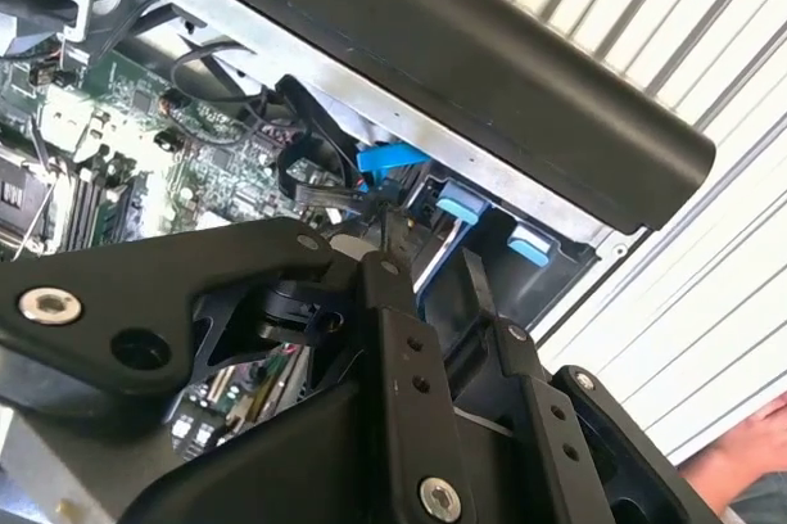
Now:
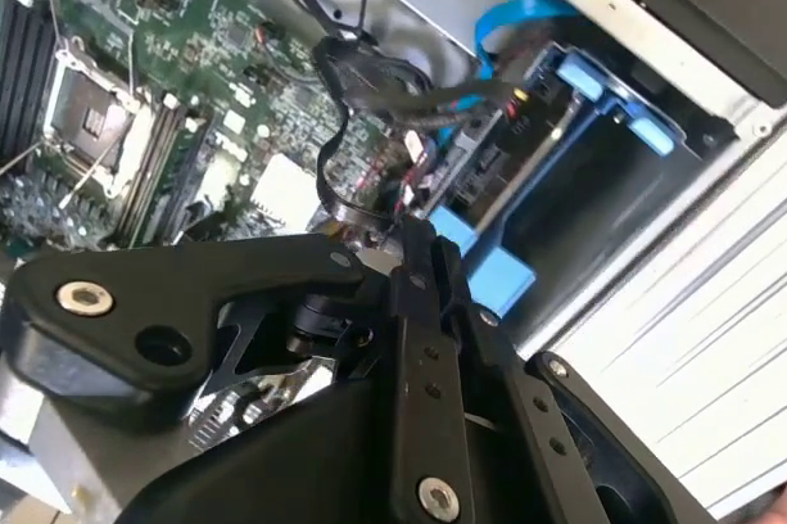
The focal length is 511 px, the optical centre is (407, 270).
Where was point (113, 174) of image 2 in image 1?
[43, 240]
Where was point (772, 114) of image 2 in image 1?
[625, 239]
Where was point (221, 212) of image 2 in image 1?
hidden
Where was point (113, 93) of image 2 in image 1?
[25, 166]
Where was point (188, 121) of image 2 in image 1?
[108, 192]
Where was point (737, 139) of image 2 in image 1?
[599, 259]
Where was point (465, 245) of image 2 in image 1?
hidden
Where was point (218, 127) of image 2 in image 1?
[142, 190]
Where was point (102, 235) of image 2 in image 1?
hidden
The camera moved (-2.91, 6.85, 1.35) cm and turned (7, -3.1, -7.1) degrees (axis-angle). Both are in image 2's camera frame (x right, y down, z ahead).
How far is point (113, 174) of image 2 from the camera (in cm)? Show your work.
In image 1: (43, 240)
Lens distortion: small
Corrected for the turn = (43, 240) rotated by (-7, 3.1, 7.1) degrees = (87, 261)
Parallax in y = 261 - 174 = 87 px
Pixels from centre = 261 - 270 = -9 px
Depth = (focal length × move down - pixels from centre × move ahead) / parallax = (511 × 6.85 - (-9) × 1.35) / 87 = (3500.35 - (-12.15)) / 87 = 3512.5 / 87 = 40.4 cm
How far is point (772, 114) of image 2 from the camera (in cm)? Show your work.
In image 1: (625, 239)
Lens distortion: small
Corrected for the turn = (625, 239) rotated by (-7, 3.1, 7.1) degrees = (658, 331)
Parallax in y = 331 - 114 = 217 px
Pixels from centre = 331 - 270 = 61 px
Depth = (focal length × move down - pixels from centre × move ahead) / parallax = (511 × 6.85 - 61 × 1.35) / 217 = (3500.35 - 82.35) / 217 = 3418 / 217 = 15.8 cm
